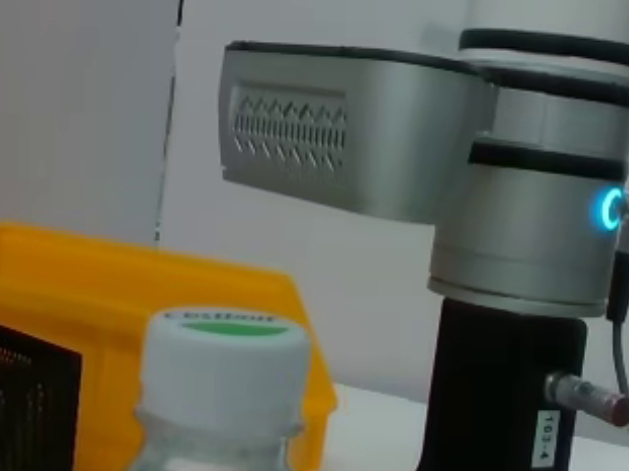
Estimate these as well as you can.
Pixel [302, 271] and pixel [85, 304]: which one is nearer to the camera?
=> pixel [85, 304]
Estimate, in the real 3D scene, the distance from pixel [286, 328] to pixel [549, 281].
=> 5.2 inches
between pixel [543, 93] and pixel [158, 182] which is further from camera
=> pixel [158, 182]
